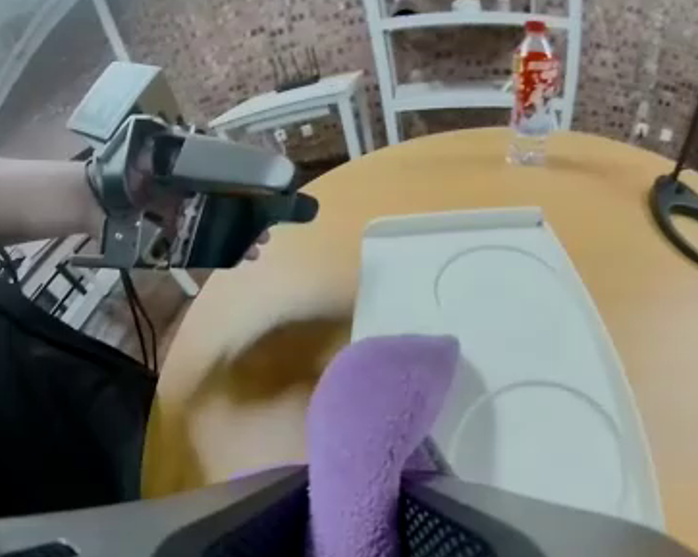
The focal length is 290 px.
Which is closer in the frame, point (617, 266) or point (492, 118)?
point (617, 266)

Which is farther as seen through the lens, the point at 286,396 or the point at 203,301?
the point at 203,301

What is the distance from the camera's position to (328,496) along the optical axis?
0.08m

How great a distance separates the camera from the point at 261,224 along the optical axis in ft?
0.81

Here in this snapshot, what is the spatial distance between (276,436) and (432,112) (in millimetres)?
2369

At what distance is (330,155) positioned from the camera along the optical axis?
2.45 meters

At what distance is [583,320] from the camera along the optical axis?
0.14m

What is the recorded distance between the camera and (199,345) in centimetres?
28.5

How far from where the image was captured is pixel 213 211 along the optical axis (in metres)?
0.24

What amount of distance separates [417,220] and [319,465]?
0.18m

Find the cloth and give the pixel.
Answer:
(375, 417)

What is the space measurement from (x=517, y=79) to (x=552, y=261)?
0.36 m

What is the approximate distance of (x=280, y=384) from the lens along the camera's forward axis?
23.1 centimetres

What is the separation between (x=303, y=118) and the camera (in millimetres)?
1530

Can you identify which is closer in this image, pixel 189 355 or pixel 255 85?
pixel 189 355

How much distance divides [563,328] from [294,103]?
1680 millimetres

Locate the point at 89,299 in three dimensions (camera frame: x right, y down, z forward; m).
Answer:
(-1.932, 0.096, 1.755)

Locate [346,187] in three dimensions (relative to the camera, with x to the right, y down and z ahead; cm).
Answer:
(-0.5, -15.1, 48.0)
